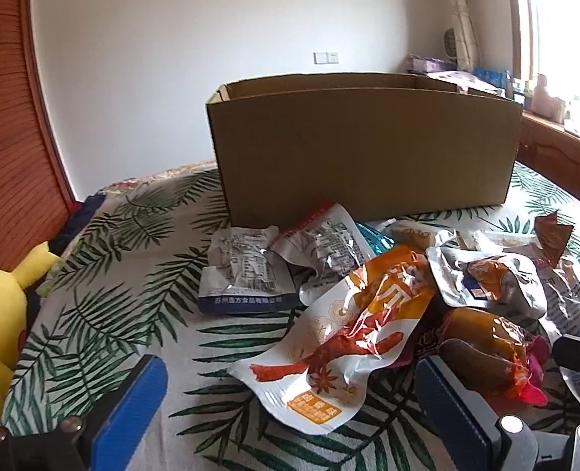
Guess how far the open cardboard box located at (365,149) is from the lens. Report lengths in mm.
234mm.
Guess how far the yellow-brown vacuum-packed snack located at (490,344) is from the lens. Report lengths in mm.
120mm.
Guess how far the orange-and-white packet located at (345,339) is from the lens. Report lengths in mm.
143mm.
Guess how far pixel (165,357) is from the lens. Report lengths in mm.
166mm.
